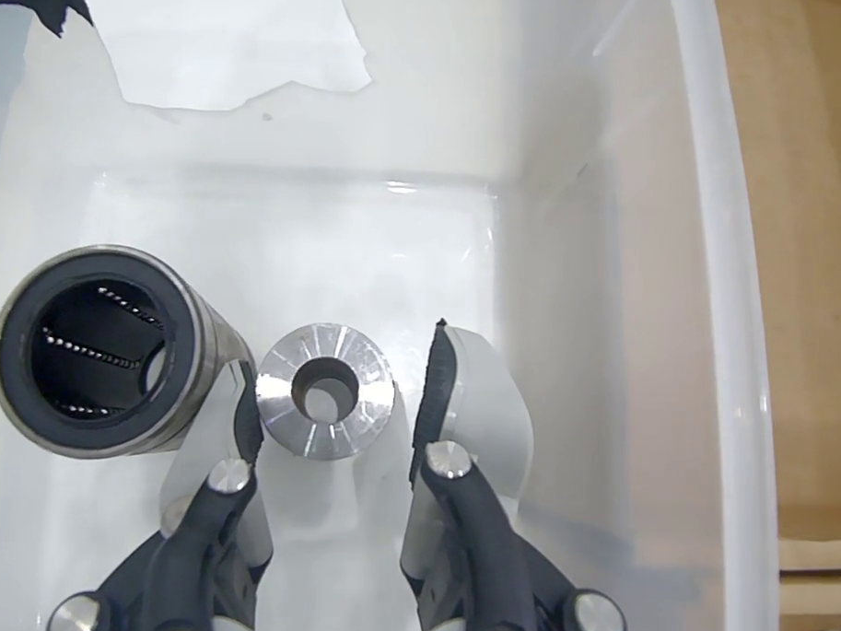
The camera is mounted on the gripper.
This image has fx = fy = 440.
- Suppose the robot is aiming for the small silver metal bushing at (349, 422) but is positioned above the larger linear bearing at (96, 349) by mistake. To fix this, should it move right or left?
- Right.
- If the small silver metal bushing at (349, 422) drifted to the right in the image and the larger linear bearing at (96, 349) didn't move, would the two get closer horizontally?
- No.
